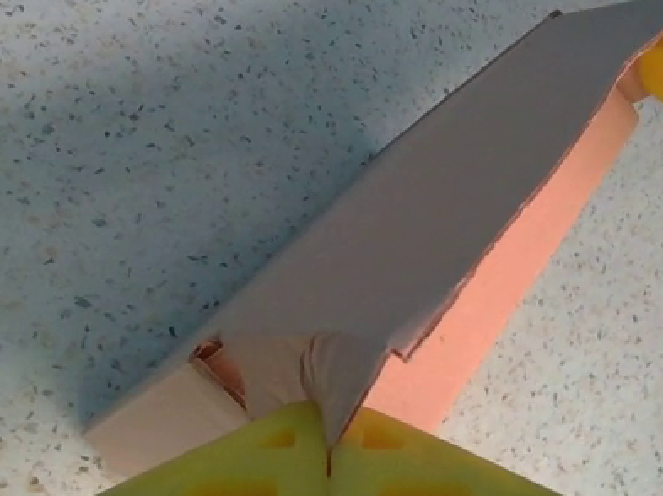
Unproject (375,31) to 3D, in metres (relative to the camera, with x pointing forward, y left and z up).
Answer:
(0.295, -0.020, 0.099)

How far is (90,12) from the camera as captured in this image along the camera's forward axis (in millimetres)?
228

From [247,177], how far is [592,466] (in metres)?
0.187

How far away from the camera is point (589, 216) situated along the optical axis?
0.329 metres

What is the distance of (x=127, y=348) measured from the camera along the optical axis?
0.204 metres

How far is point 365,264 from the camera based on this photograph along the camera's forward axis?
119 millimetres

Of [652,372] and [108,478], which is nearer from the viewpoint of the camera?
[108,478]

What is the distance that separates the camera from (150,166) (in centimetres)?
22.4

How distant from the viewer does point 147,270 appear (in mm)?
214

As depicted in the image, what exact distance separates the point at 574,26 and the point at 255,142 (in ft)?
0.387

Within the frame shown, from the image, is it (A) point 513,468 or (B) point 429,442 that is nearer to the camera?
(B) point 429,442

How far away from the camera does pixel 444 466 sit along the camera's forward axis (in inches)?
2.90

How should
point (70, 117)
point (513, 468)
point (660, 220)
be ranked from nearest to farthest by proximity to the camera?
point (70, 117) → point (513, 468) → point (660, 220)

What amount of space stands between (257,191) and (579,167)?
0.114m

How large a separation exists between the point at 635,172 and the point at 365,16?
176 millimetres

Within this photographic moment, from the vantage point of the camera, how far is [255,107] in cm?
25.1

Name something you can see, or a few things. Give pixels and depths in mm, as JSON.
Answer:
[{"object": "paper box", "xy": [338, 378], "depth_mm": 88}]

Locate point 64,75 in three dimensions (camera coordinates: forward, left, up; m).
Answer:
(0.218, 0.091, 0.059)
